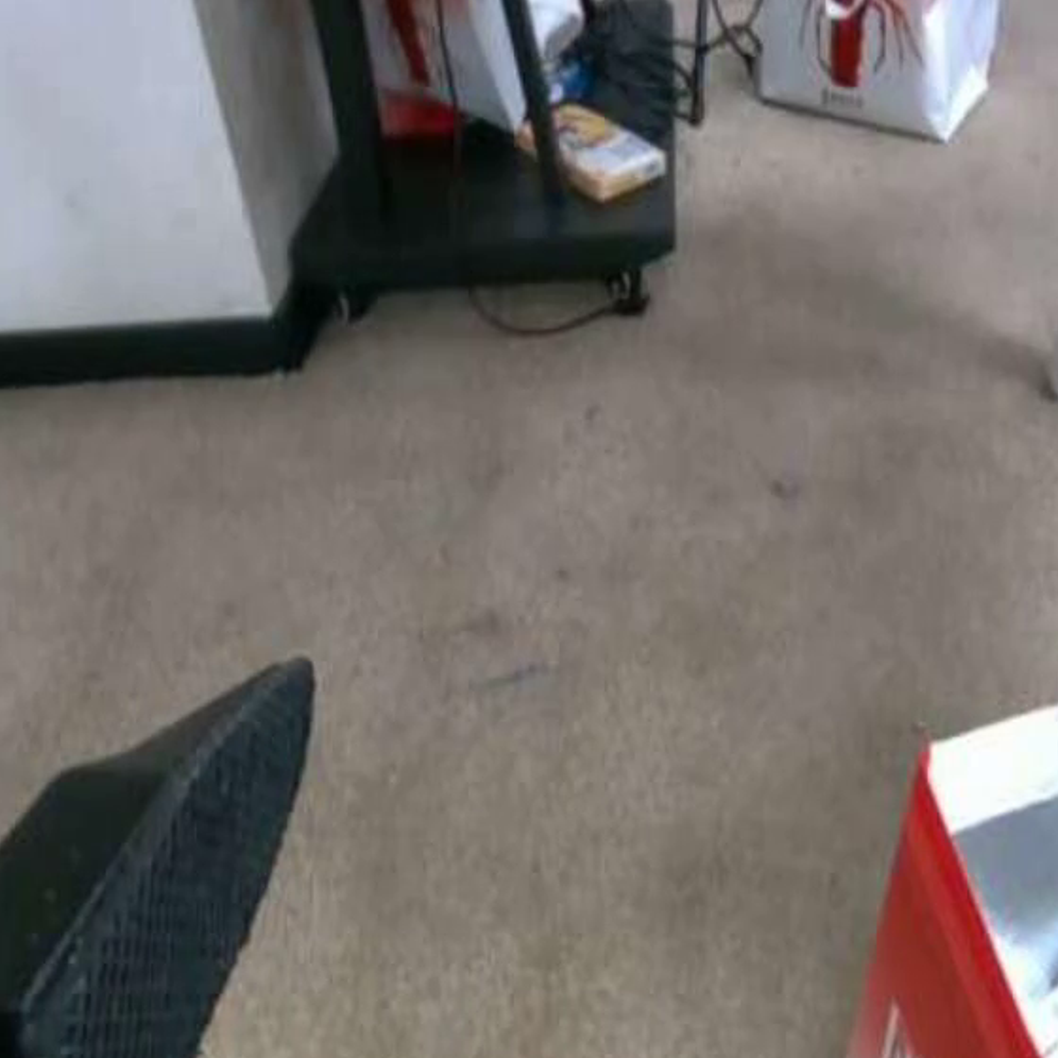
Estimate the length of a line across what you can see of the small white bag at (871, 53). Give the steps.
Actual size ≈ 32.1 cm
Opposite edges: (762, 53), (990, 53)
Apparent size = 990 - 762 = 228 px
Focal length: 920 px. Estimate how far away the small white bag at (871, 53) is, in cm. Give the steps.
Depth = focal length × actual size / apparent size = 920 × 32.1 / 228 = 129.5 cm
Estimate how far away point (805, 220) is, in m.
1.112
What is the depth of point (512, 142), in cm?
108.9
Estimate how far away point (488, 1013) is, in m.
0.530
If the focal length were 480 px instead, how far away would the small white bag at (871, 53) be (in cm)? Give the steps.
Depth = focal length × actual size / apparent size = 480 × 32.1 / 228 = 67.6 cm
